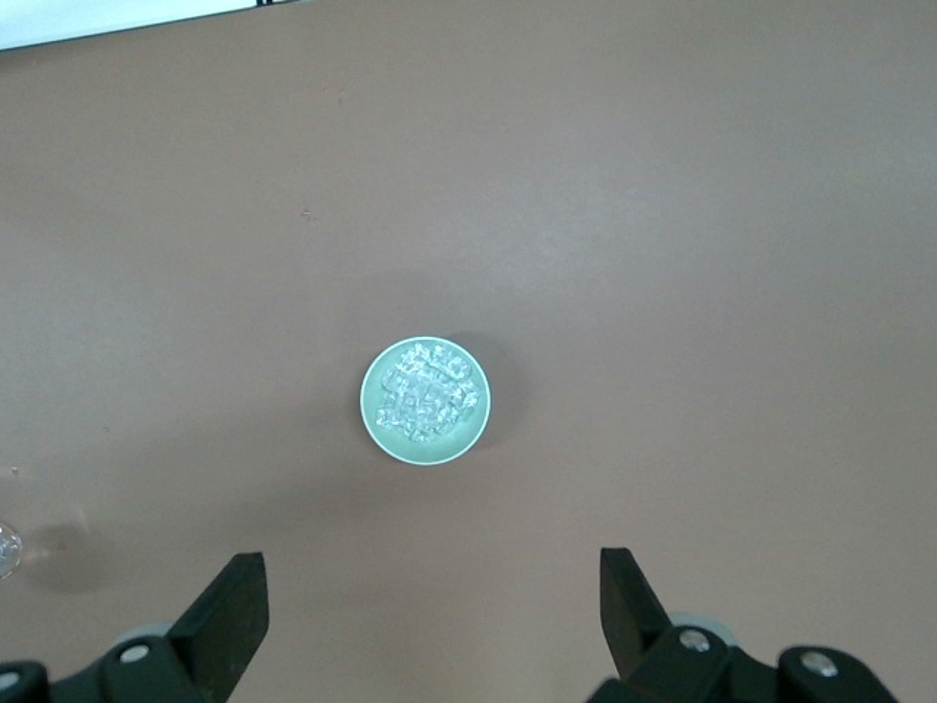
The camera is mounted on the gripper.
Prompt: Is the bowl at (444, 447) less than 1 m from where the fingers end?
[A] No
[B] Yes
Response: [B] Yes

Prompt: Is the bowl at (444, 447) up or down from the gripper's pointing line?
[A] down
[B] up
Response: [A] down

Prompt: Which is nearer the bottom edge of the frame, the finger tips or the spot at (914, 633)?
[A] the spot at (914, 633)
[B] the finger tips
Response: [A] the spot at (914, 633)

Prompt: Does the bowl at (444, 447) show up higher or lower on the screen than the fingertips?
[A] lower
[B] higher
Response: [B] higher

